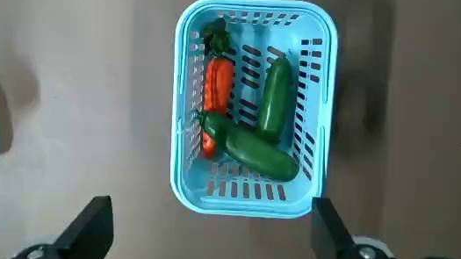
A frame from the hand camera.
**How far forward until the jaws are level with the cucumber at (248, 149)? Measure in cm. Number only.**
34.6

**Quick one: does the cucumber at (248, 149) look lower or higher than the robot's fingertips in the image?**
higher

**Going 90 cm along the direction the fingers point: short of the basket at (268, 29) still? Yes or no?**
no

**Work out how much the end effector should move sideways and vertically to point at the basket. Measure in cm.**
right: 6.5 / up: 9.2

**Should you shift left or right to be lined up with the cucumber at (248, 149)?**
right

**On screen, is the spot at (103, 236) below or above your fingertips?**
below

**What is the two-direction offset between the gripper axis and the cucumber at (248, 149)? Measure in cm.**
right: 3.0 / down: 8.8

